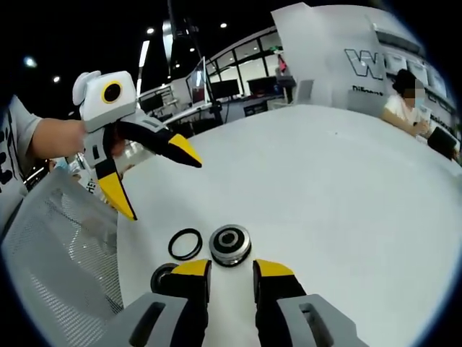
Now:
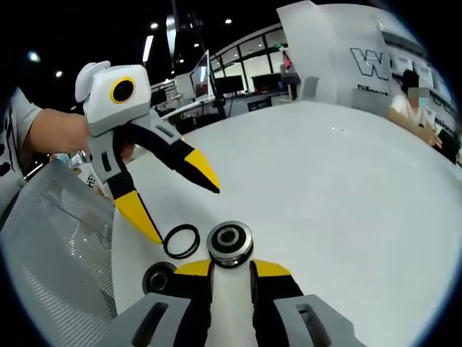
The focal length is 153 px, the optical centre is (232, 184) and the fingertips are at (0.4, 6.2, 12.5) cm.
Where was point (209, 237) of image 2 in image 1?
[211, 239]
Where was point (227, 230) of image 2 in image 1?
[227, 232]
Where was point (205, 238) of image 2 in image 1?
[207, 241]
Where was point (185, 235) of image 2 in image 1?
[188, 238]
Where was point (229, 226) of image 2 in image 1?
[229, 229]
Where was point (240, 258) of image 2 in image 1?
[239, 257]
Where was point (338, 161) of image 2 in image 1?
[332, 165]
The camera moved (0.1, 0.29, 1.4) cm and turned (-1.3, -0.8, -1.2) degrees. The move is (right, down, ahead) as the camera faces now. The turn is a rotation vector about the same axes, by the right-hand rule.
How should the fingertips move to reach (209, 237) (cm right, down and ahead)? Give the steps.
Match in image 1: (211, 239)
Lens distortion: small
Without the rotation = (211, 239) rotated by (1.3, 0.8, 1.2) degrees = (212, 235)
Disparity in x = 212 − 209 = 3 px, too small to triangulate
Depth by eye ≈ 13.4 cm
Right of the camera ≈ -2.1 cm
Down from the camera ≈ 4.9 cm
From the fingertips = (right, down, depth) − fingertips = (-2.1, 4.9, 13.4) − (0.4, 6.2, 12.5) = (-2.5, -1.3, 0.9) cm
Between the fingers? maybe
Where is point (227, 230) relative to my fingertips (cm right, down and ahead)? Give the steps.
Match in image 1: (227, 232)
Lens distortion: small
Without the rotation = (227, 232) rotated by (1.3, 0.8, 1.2) degrees = (228, 228)
Disparity in y = 228 − 230 = -2 px, too small to triangulate
Depth by eye ≈ 13.4 cm
Right of the camera = (x − centre x) × depth ÷ focal length = (227 − 232) × 13.4 ÷ 153 = -0.4 cm
Down from the camera = (y − centre y) × depth ÷ focal length = (230 − 184) × 13.4 ÷ 153 = 4.0 cm
From the fingertips = (right, down, depth) − fingertips = (-0.4, 4.0, 13.4) − (0.4, 6.2, 12.5) = (-0.8, -2.2, 0.9) cm
Between the fingers? no
